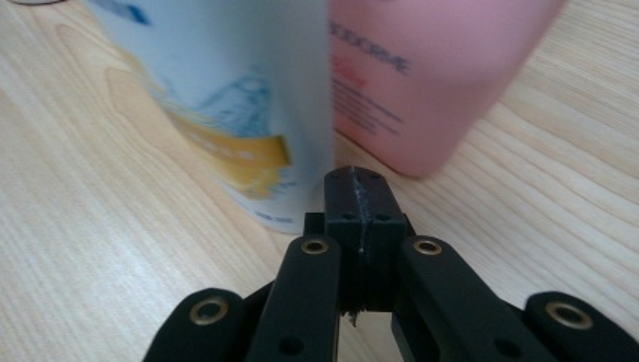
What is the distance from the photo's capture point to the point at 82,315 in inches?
4.84

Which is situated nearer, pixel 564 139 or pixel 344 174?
pixel 344 174

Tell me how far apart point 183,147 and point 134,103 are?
1.67 inches

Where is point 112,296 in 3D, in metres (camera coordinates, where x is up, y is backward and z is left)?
(-0.045, -0.125, 0.080)

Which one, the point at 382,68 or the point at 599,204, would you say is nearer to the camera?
the point at 382,68

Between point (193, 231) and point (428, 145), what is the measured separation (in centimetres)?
9.8

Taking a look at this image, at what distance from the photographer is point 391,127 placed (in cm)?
11.5

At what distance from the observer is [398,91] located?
9.8 cm

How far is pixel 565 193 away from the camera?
132 millimetres

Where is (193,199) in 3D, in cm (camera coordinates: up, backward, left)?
(-0.8, -14.1, 5.4)

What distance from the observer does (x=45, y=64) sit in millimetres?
187

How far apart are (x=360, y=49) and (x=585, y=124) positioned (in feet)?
0.388

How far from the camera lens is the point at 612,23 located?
17.2 centimetres

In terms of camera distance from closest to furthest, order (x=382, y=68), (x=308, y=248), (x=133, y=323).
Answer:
(x=308, y=248), (x=382, y=68), (x=133, y=323)

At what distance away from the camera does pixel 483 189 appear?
0.135m

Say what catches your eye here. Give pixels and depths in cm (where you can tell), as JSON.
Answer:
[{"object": "white bottle", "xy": [226, 97]}, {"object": "pink bottle", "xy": [437, 74], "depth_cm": 8.5}]

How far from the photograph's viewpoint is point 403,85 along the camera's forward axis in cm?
9.5
